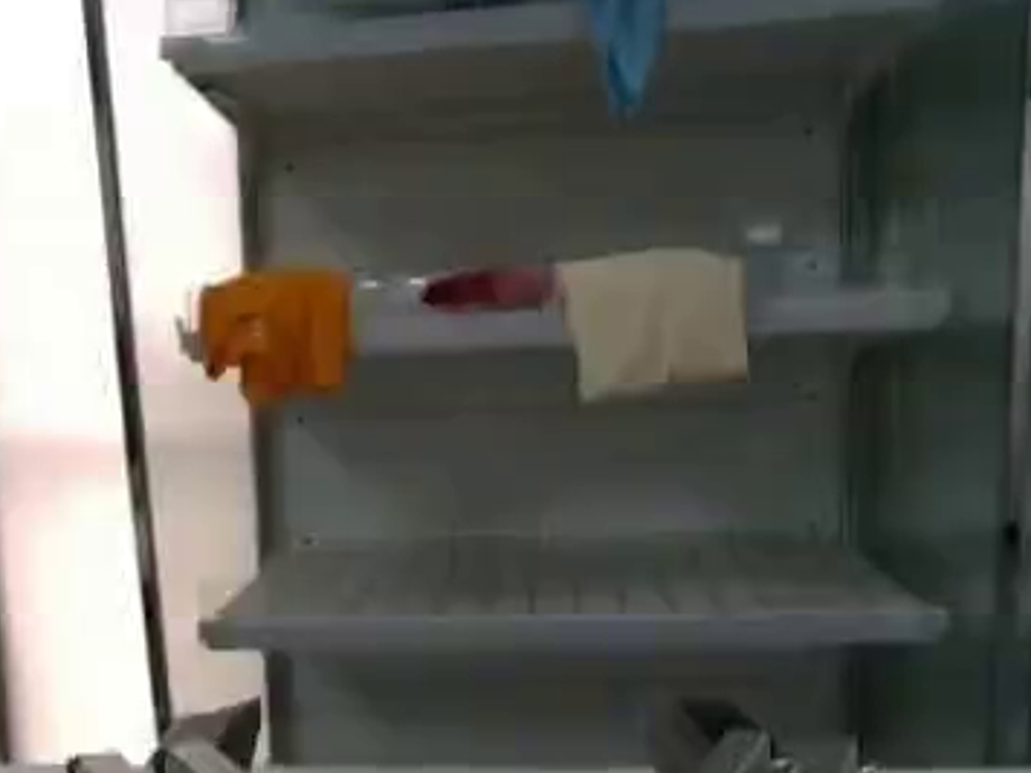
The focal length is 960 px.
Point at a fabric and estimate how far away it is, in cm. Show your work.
Location: (658, 299)
Edges: (572, 332), (741, 306)
Size in pixels = √((741 - 572)² + (332 - 306)²) = 171 px
Real size ≈ 19.2 cm
Distance = focal length × real size / size in pixels = 960 × 19.2 / 171 = 107.8 cm
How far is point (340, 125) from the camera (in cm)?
144.8
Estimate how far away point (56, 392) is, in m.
1.857
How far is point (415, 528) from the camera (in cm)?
156.7
